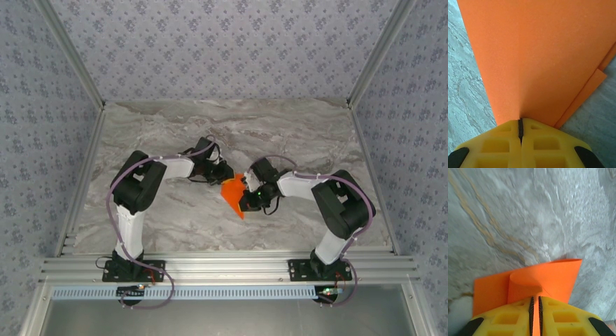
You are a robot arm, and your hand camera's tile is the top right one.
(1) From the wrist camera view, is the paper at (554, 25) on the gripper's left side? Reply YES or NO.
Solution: NO
